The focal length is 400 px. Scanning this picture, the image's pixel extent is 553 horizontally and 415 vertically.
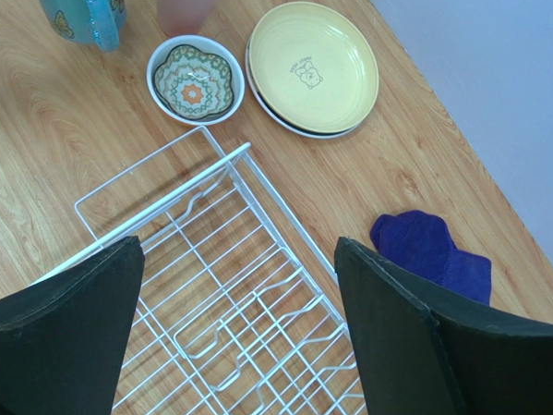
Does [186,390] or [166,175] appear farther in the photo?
[166,175]

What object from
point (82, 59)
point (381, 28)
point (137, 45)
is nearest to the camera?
point (82, 59)

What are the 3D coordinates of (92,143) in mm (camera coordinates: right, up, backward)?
(-221, 76, -457)

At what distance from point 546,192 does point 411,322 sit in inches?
26.12

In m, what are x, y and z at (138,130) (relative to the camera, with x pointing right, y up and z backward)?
(-0.173, 0.096, -0.481)

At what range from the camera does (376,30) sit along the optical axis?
660 millimetres

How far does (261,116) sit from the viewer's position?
54.9cm

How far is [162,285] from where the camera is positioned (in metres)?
0.457

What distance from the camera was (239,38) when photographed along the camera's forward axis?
562 millimetres

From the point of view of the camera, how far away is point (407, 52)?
674 mm

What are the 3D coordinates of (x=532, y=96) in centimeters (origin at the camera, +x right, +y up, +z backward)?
(35.0, 15.3, -57.1)

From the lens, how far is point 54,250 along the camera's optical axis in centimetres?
42.0

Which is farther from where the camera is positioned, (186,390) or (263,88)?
(263,88)

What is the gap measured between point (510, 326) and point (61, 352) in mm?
86

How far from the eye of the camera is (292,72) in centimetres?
56.7

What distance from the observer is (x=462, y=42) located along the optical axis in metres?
0.598

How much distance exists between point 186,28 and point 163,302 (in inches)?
13.64

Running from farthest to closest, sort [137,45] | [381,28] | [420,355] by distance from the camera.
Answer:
1. [381,28]
2. [137,45]
3. [420,355]

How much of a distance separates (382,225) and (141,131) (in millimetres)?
345

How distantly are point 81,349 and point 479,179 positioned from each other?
0.699 metres

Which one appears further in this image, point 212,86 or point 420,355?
point 212,86

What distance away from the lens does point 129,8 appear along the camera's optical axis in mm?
508
